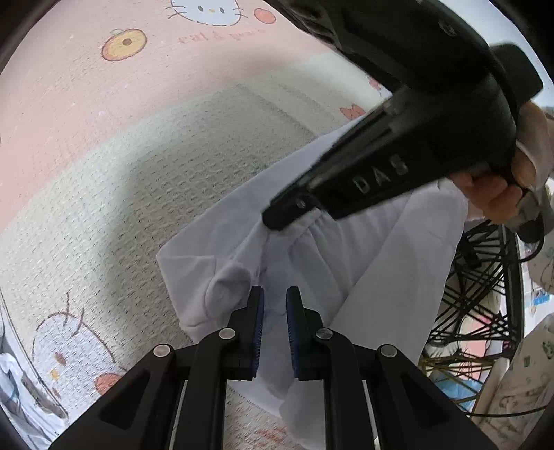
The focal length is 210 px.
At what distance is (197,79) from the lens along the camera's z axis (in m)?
0.294

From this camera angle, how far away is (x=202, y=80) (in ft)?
0.978

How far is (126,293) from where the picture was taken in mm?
184

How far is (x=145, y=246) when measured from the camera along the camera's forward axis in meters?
0.205

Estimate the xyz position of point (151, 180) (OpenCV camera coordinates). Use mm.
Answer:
(-155, -66, 229)

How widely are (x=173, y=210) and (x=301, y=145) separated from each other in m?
0.211

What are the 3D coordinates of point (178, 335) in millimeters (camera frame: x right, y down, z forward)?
(-100, 106, 187)

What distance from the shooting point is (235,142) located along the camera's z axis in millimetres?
279

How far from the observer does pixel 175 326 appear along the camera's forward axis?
0.190m

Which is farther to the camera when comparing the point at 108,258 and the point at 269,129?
the point at 269,129

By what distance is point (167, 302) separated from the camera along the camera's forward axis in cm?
19.5

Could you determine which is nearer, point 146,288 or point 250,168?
point 146,288

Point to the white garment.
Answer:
[312,263]

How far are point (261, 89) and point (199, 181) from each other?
9.40 inches

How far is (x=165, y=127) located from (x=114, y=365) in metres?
0.320

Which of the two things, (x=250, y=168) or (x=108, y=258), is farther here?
(x=250, y=168)

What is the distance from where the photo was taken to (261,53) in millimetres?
391

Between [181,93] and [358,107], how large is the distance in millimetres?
387

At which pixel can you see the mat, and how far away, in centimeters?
(104, 173), 21.1 centimeters
